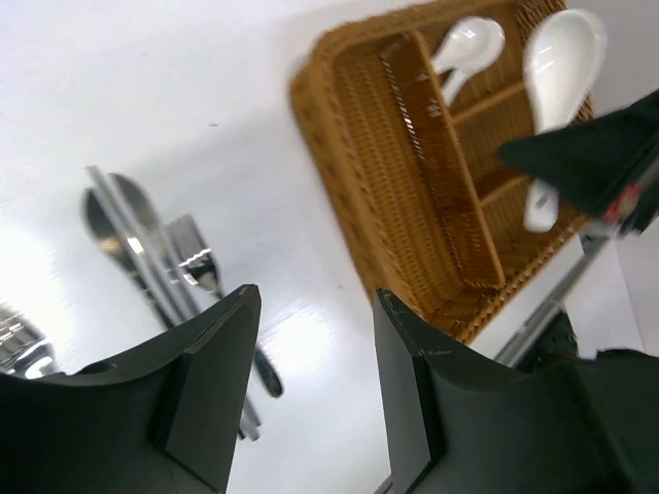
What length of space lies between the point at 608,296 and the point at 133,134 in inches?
28.29

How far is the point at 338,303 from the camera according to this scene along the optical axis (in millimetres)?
369

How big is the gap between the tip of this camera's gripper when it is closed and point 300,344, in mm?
208

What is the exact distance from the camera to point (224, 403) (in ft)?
0.349

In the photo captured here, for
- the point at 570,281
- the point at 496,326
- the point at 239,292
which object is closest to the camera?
the point at 239,292

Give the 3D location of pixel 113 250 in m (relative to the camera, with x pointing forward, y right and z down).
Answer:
(0.269, -0.144, 0.000)

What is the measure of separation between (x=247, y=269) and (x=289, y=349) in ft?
0.255

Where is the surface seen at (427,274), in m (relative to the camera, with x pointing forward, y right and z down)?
(0.424, 0.103, 0.025)

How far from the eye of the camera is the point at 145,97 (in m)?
0.281

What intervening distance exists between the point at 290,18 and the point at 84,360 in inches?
12.26

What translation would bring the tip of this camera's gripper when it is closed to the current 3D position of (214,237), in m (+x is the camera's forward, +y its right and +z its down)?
(0.157, -0.081, -0.027)

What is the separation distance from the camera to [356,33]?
0.307 meters

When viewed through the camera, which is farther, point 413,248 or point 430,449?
point 413,248

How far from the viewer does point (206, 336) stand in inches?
3.78

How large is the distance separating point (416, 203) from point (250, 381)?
23.5cm

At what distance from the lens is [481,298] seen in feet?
1.355

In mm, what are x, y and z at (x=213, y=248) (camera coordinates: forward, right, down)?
(306, -88, -2)

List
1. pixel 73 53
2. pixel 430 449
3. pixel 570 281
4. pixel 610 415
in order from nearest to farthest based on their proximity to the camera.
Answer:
pixel 610 415 < pixel 430 449 < pixel 73 53 < pixel 570 281

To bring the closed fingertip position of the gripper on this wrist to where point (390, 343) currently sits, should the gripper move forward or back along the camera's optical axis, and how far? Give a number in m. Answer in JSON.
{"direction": "back", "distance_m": 0.046}

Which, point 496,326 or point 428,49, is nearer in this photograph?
point 428,49

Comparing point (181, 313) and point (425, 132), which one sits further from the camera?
point (425, 132)

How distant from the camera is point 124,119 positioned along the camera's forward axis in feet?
0.897

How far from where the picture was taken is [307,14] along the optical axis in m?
0.355

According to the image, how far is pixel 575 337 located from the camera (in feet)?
1.898

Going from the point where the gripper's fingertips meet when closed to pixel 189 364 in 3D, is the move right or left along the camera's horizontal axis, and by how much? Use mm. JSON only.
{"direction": "left", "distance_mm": 22}

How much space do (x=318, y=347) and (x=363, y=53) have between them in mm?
270

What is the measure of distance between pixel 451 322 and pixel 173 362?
0.355 meters
